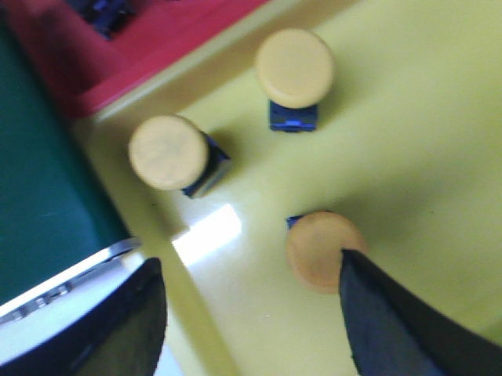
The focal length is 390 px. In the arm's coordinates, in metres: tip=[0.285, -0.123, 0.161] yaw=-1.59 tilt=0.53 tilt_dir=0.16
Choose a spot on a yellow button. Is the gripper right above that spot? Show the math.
Yellow button: pixel (295, 63)
Where the gripper would land: (279, 261)
Offset right in the image: about 0.015 m
Offset up in the image: about 0.098 m
Image right, in the arm's axes = (cos(yaw), sin(yaw)) = (cos(-1.59), sin(-1.59)) = (-0.019, -1.000)
Image up, in the arm's axes = (-sin(yaw), cos(yaw)) = (1.000, -0.019)
Move = offset right * image right + offset up * image up = 0.015 * (-0.019, -1.000) + 0.098 * (1.000, -0.019) = (0.098, -0.017) m
Target = tip + move = (0.285, -0.123) + (0.098, -0.017) = (0.383, -0.140) m
Distance to move = sqrt(0.098^2 + (-0.017)^2) = 0.099 m
Lined up (within 0.02 m)? 0.099 >= 0.02, so no
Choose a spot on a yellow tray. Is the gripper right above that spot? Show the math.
Yellow tray: pixel (401, 157)
Where the gripper would land: (279, 261)
Offset right in the image: about 0.083 m
Offset up in the image: about 0.067 m
Image right, in the arm's axes = (cos(yaw), sin(yaw)) = (cos(-1.59), sin(-1.59)) = (-0.019, -1.000)
Image up, in the arm's axes = (-sin(yaw), cos(yaw)) = (1.000, -0.019)
Move = offset right * image right + offset up * image up = 0.083 * (-0.019, -1.000) + 0.067 * (1.000, -0.019) = (0.065, -0.084) m
Target = tip + move = (0.285, -0.123) + (0.065, -0.084) = (0.350, -0.207) m
Distance to move = sqrt(0.065^2 + (-0.084)^2) = 0.106 m
Lined up (within 0.02 m)? 0.106 >= 0.02, so no
